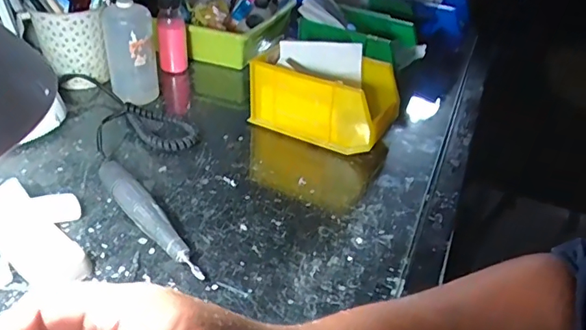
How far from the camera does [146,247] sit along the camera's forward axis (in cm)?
46.2

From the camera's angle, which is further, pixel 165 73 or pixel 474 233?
pixel 474 233

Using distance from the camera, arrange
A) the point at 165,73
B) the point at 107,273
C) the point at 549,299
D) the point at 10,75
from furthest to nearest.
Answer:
the point at 165,73 > the point at 107,273 > the point at 549,299 > the point at 10,75

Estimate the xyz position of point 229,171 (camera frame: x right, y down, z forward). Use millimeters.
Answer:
(-71, 7, 565)

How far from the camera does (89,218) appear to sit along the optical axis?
0.492m

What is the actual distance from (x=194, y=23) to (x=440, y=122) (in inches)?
15.60

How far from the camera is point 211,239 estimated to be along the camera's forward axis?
0.480m

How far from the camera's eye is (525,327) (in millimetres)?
324

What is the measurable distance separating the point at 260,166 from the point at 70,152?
22.0cm

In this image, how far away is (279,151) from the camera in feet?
2.078

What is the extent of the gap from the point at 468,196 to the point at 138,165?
830mm

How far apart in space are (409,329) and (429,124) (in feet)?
1.378

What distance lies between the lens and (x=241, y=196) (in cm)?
53.2

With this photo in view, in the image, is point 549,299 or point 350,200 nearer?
point 549,299

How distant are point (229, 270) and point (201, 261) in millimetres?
28

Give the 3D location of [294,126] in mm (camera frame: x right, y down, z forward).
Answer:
(2, -47, 624)

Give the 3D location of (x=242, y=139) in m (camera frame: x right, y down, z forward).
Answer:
(-0.063, -0.032, 0.629)

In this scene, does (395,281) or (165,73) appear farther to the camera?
(165,73)

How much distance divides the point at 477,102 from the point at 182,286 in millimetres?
548

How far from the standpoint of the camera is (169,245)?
17.66 inches

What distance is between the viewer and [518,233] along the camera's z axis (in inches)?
49.70

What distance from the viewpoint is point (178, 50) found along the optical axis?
753 mm

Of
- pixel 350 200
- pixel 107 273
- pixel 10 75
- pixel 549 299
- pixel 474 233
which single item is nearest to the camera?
pixel 10 75
